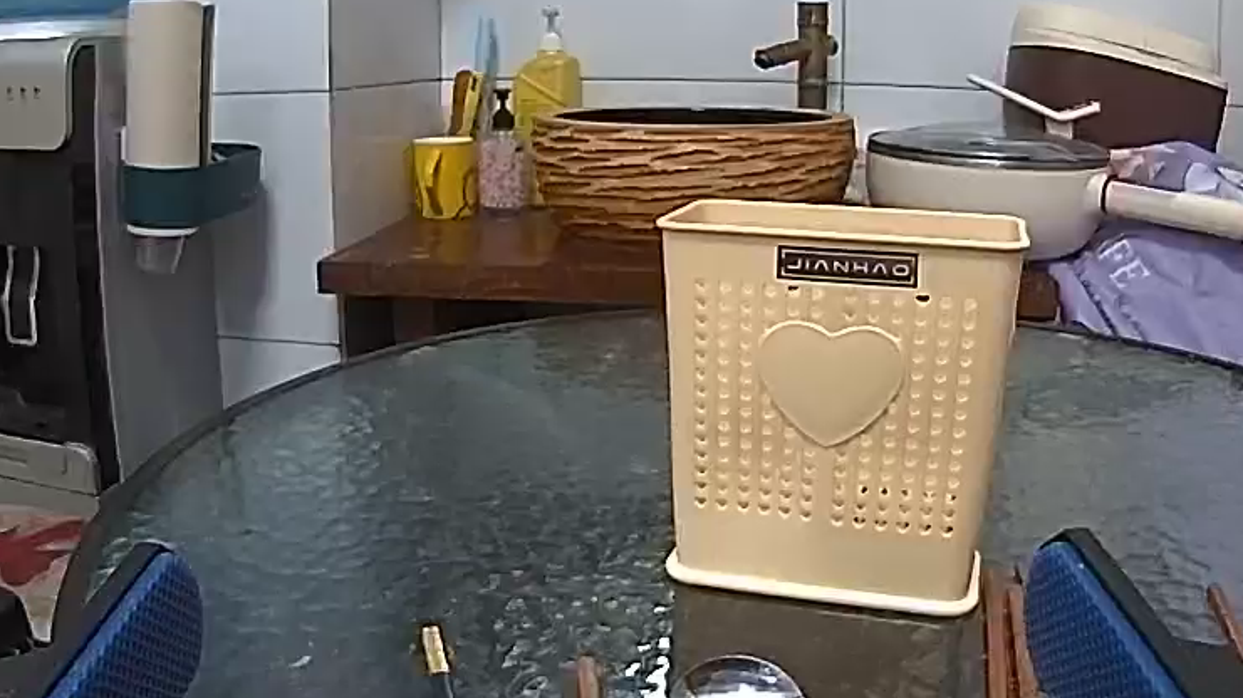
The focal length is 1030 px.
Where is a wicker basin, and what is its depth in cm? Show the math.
Location: (613, 168)
Edges: (534, 170), (849, 170)
Size in the image = 849 - 534 = 315 px
Physical size ≈ 35.3 cm
Distance = focal length · physical size / size in the image = 1030 · 35.3 / 315 = 115.4 cm
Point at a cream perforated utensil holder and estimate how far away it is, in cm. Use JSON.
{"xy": [836, 341], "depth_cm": 37.8}
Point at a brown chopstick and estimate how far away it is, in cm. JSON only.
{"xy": [584, 675], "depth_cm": 34.7}
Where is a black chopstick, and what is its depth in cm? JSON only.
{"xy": [435, 645], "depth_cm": 36.3}
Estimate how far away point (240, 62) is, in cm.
113.3
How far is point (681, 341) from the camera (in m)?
0.402
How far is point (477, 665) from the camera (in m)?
0.359
